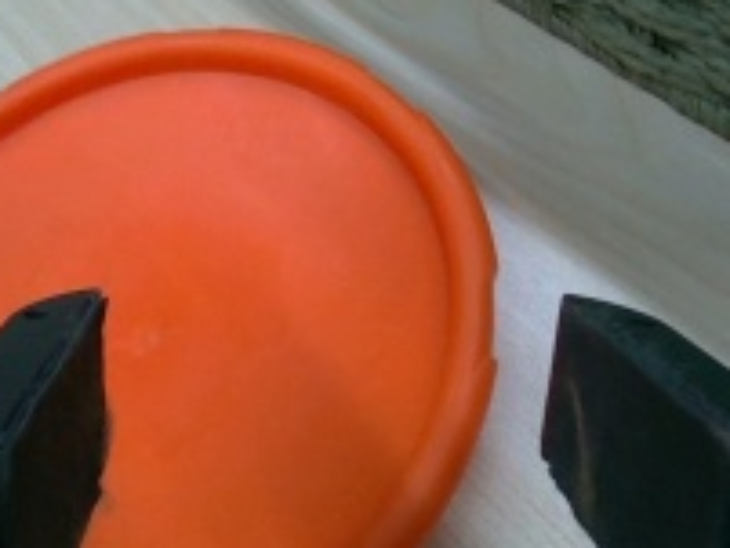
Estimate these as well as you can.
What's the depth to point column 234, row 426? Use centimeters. 15.8 centimeters
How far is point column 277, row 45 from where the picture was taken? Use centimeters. 18.3 centimeters
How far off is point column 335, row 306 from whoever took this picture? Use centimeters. 16.5 centimeters
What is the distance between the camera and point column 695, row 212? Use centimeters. 17.7 centimeters
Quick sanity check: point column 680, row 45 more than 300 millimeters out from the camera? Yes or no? no
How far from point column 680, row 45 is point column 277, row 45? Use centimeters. 8.6 centimeters
